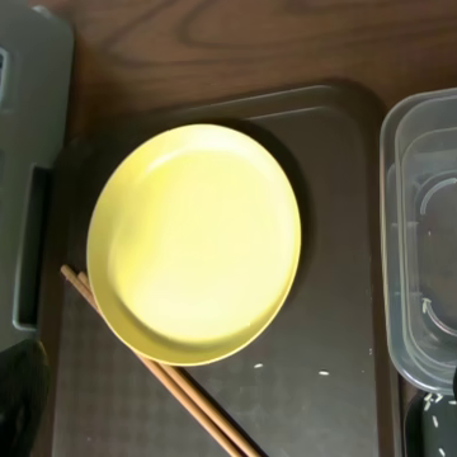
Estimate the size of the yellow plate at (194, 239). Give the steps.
Real span ≈ 18.6 cm
Edge pixels: (194, 125), (194, 363)
Span in pixels = 363 − 125 = 238 px
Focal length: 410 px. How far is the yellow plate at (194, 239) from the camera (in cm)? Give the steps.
Depth = focal length × real span ÷ span in pixels = 410 × 18.6 ÷ 238 = 32.0 cm
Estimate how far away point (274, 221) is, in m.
0.308
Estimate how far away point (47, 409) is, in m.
0.359
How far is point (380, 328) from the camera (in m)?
0.271
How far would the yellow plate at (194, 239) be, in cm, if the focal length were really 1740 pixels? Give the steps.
Depth = focal length × real span ÷ span in pixels = 1740 × 18.6 ÷ 238 = 136.0 cm
